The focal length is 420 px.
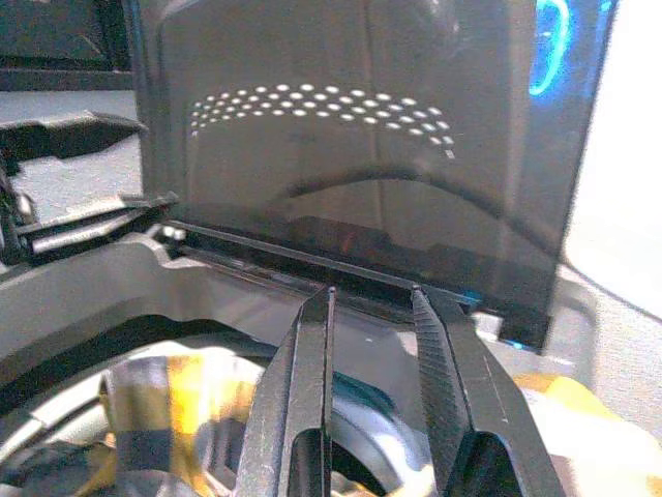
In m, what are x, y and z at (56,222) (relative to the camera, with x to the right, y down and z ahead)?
(-0.256, -0.020, 0.389)

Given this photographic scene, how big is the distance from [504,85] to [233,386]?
0.955 feet

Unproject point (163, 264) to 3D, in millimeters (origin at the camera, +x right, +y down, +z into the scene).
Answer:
(-170, 21, 427)

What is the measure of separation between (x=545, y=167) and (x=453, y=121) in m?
0.063

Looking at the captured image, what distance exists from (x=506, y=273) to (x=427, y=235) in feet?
0.195

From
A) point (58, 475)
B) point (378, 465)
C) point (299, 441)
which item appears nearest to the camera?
point (299, 441)

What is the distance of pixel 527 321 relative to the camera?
25.5 centimetres

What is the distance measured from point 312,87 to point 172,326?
0.302 m

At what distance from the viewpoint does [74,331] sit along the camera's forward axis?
0.409 m

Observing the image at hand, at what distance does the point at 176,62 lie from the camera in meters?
0.397

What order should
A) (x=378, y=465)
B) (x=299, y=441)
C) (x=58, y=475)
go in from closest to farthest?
(x=299, y=441) < (x=58, y=475) < (x=378, y=465)

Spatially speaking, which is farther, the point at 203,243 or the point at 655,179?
the point at 203,243

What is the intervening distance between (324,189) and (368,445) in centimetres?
24.1

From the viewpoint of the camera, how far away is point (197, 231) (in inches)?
17.12

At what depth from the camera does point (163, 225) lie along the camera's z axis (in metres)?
0.453

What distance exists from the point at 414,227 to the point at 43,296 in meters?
0.342

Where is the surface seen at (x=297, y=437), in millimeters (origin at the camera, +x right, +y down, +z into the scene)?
(-5, 31, 66)

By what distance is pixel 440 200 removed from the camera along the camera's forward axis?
0.949 ft

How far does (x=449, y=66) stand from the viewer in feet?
0.851

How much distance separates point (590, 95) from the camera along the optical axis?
0.219 m

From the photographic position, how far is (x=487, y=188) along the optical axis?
0.266 m

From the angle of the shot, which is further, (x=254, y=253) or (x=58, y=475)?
(x=254, y=253)
